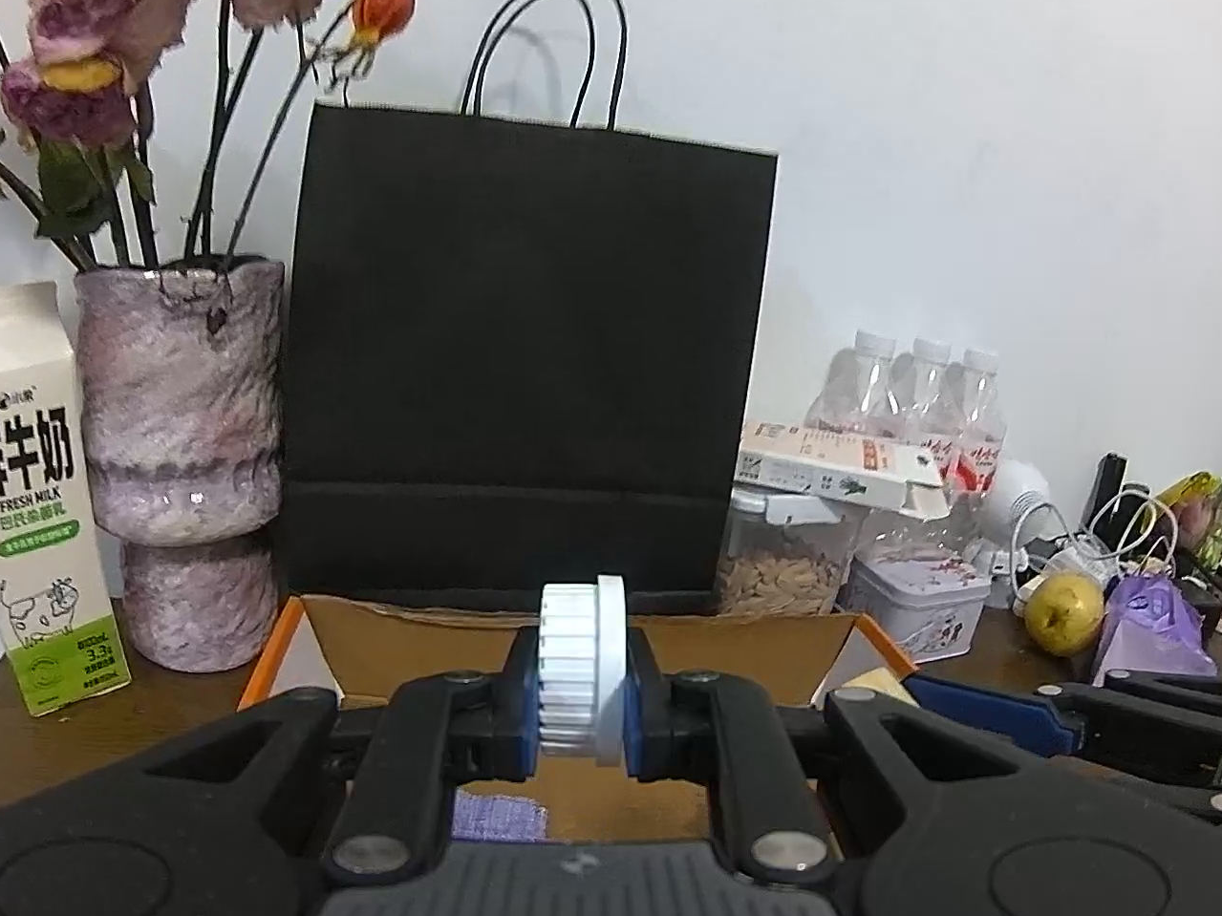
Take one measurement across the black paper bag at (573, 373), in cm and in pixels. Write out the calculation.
Real span ~ 24.8 cm
Opposite edges: (286, 343), (745, 391)
Span in pixels = sqrt((745 - 286)**2 + (391 - 343)**2) = 462 px
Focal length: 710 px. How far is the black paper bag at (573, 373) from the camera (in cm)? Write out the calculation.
Distance = focal length * real span / span in pixels = 710 * 24.8 / 462 = 38.1 cm
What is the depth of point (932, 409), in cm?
55.5
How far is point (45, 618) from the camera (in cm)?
29.9
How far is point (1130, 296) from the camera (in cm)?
59.0
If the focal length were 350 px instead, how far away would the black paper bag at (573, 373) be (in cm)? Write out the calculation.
Distance = focal length * real span / span in pixels = 350 * 24.8 / 462 = 18.8 cm
